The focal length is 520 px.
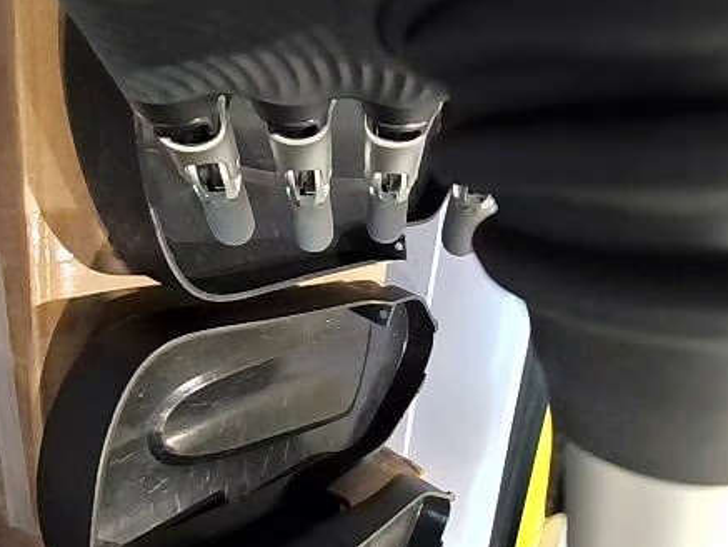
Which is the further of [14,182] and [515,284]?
[14,182]

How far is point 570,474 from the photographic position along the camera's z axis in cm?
7.2

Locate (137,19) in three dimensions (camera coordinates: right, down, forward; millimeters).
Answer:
(-32, -36, 79)

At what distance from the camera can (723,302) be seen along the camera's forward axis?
0.169 ft

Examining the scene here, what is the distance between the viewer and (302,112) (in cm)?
13.3

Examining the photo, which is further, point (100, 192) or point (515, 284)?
point (100, 192)

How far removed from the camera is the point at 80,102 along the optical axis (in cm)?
19.0

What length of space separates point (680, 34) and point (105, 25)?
74mm

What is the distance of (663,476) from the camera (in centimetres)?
6.2

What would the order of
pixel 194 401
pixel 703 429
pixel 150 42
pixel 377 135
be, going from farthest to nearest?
pixel 194 401 → pixel 377 135 → pixel 150 42 → pixel 703 429

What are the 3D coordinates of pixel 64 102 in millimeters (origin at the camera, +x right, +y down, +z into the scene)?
(-108, -61, 194)

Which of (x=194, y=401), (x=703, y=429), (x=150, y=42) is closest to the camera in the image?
(x=703, y=429)

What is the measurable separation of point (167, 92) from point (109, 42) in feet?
0.040

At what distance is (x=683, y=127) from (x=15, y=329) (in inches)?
8.91

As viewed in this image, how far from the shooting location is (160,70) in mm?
87

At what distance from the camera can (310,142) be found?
15.3cm

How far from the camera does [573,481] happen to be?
0.071 meters

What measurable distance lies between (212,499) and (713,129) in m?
0.295

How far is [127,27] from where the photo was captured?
80 mm

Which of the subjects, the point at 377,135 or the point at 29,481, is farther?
the point at 29,481

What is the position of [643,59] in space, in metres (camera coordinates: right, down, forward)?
(0.024, -0.018, 0.050)

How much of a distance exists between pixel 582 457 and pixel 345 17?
65 mm

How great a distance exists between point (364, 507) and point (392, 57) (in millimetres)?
317
